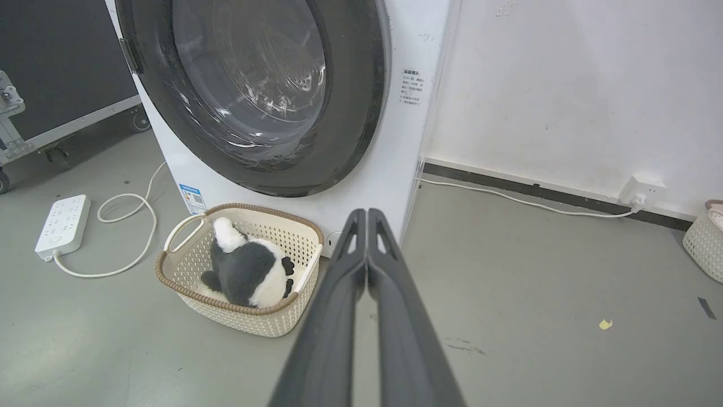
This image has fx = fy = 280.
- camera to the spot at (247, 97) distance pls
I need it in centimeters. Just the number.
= 56
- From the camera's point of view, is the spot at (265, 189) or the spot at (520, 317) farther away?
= spot at (520, 317)
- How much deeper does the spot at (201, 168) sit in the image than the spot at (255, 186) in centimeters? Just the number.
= 10
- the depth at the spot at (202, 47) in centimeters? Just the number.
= 51
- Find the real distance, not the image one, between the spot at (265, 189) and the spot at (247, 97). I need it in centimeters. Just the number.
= 19
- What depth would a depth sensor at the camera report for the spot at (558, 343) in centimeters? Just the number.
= 59
